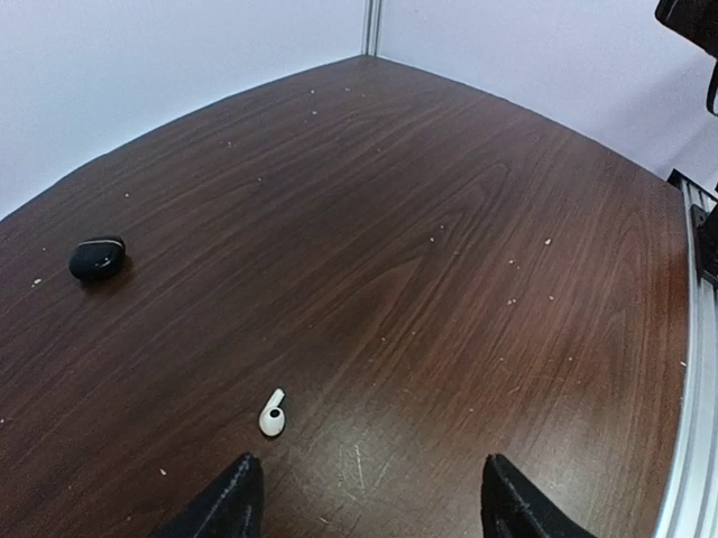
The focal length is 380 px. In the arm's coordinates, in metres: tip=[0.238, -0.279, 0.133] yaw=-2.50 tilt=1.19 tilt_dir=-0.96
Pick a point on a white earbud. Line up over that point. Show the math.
White earbud: at (273, 419)
Spot straight below the gripper: (355, 524)
Error right in the picture ≈ -0.052 m
Error up in the picture ≈ 0.060 m
Picture right, in the arm's axes = (cos(yaw), sin(yaw)) = (cos(-2.50), sin(-2.50)) = (-0.801, -0.598)
Picture up, in the arm's axes = (-sin(yaw), cos(yaw)) = (0.598, -0.801)
Move = error right × picture right + error up × picture up = -0.052 × (-0.801, -0.598) + 0.060 × (0.598, -0.801) = (0.078, -0.017) m
Target = tip + move = (0.238, -0.279) + (0.078, -0.017) = (0.316, -0.296) m
Distance to move = √(0.078² + (-0.017)²) = 0.080 m
Lined up to begin with (within 0.02 m)? 0.080 ≥ 0.02, so no
